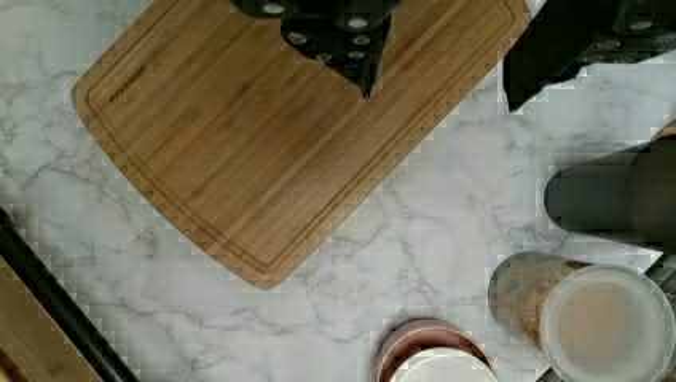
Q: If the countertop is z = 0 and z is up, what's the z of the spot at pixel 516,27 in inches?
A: 0.6 inches
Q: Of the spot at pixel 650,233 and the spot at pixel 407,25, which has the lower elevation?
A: The spot at pixel 407,25
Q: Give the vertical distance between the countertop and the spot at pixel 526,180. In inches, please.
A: 0.0 inches
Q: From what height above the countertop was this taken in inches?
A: 20.4 inches
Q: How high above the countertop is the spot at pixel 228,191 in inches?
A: 0.7 inches
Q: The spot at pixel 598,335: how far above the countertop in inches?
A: 5.4 inches
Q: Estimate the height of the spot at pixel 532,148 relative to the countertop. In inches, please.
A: 0.0 inches
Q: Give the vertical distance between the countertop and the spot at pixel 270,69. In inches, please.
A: 0.7 inches
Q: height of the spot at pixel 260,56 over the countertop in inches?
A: 0.7 inches
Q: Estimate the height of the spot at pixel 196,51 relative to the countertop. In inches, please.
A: 0.6 inches
